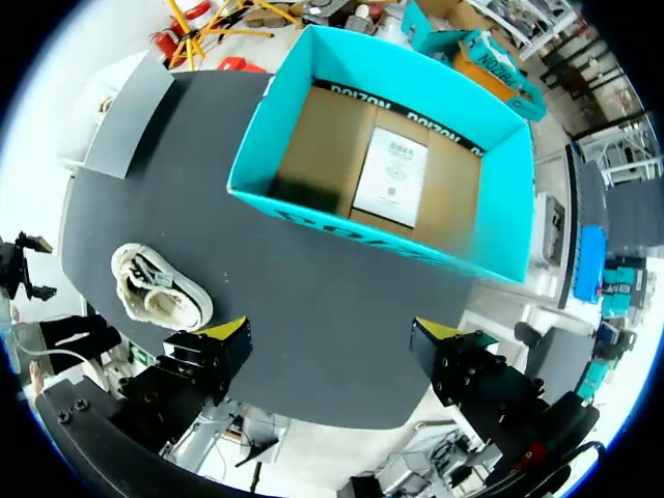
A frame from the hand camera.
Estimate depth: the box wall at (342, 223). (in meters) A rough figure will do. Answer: approximately 0.21 meters
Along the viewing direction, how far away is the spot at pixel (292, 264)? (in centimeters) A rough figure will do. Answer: approximately 35 centimeters
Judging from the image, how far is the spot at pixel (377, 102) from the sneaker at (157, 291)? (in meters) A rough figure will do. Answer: approximately 0.51 meters
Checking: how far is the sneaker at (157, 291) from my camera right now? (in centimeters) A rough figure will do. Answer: approximately 27 centimeters
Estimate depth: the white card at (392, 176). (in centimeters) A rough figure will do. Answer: approximately 36 centimeters
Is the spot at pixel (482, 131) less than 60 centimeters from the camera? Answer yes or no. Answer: yes
